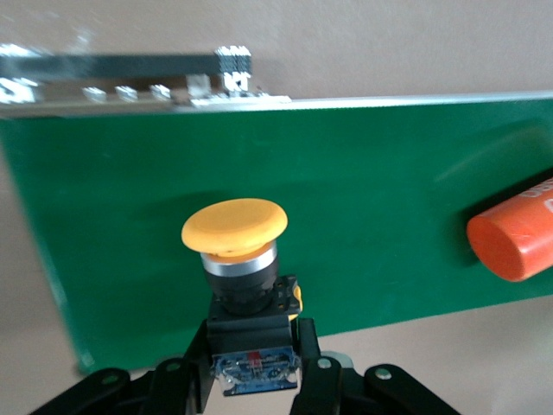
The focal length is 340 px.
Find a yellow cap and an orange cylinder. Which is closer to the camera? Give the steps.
Yellow cap: at (231, 228), depth ≈ 11.1 cm
Orange cylinder: at (510, 235), depth ≈ 19.1 cm
Depths: 11.1 < 19.1
Closer to the camera: yellow cap
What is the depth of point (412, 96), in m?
0.248
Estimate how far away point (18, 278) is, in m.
0.237
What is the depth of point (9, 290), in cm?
23.9
